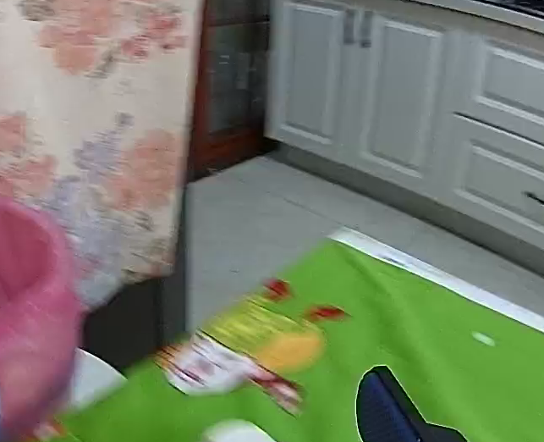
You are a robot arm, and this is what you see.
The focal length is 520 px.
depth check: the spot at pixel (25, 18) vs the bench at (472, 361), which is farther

The spot at pixel (25, 18).

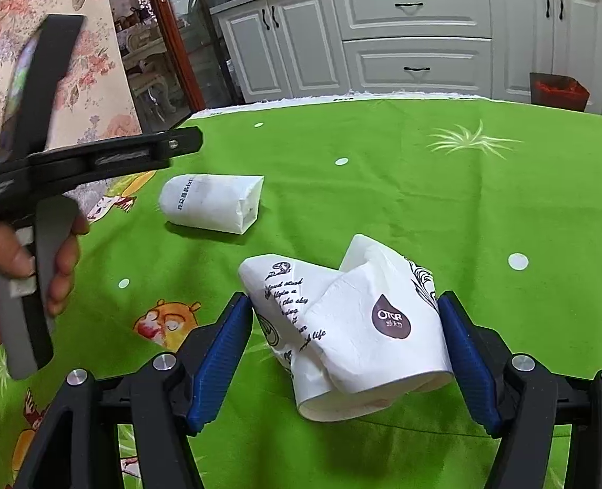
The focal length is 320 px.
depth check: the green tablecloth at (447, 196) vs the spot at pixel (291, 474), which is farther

The green tablecloth at (447, 196).

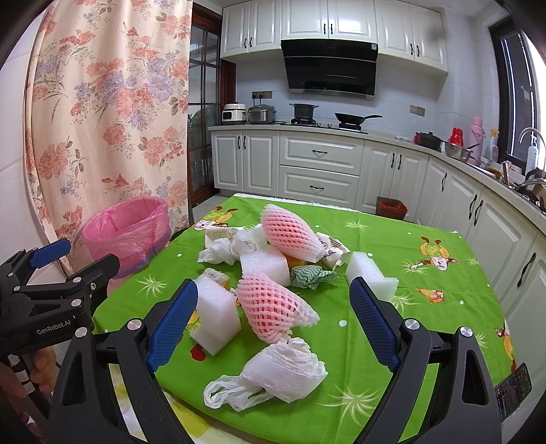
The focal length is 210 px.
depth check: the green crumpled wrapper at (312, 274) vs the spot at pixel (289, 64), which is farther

The spot at pixel (289, 64).

